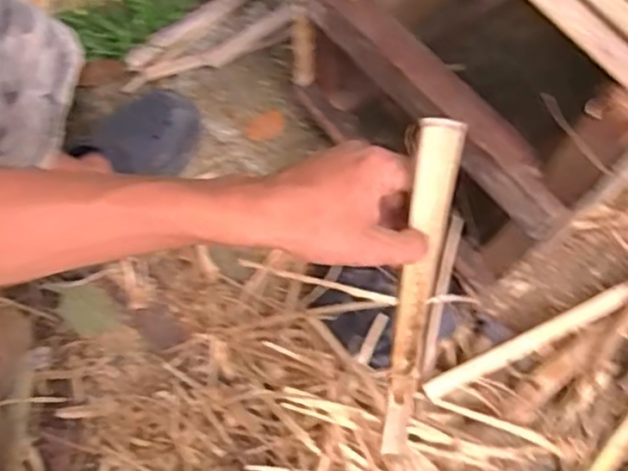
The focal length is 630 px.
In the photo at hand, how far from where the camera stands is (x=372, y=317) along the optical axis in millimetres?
738

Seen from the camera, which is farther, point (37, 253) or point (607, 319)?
point (607, 319)

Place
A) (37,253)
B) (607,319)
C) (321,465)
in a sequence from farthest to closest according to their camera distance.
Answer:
(607,319), (321,465), (37,253)

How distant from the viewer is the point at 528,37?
947mm

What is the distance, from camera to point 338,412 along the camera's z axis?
28.50 inches

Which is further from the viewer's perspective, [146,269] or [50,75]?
[146,269]

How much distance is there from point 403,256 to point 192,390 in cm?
45.9

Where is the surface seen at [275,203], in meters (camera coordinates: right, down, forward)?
(-0.023, -0.019, 0.378)

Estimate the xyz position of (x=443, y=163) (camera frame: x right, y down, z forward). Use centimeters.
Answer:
(7.8, -4.4, 37.8)

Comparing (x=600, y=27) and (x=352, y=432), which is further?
(x=352, y=432)

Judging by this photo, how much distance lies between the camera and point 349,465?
72.8 cm

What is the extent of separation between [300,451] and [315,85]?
45.4cm

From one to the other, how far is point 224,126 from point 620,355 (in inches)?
24.50

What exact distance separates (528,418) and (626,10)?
521 mm

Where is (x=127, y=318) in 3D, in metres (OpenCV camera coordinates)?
(-0.241, 0.107, 0.836)

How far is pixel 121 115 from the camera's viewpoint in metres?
0.862

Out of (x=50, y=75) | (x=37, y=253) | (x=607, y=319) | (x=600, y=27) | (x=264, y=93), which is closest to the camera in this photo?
(x=37, y=253)

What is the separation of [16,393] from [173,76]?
475mm

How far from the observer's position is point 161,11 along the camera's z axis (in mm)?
953

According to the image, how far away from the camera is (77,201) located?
0.367m

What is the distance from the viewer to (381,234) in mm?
390

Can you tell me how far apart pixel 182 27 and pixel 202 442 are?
0.596 m

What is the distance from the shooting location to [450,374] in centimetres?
75.0
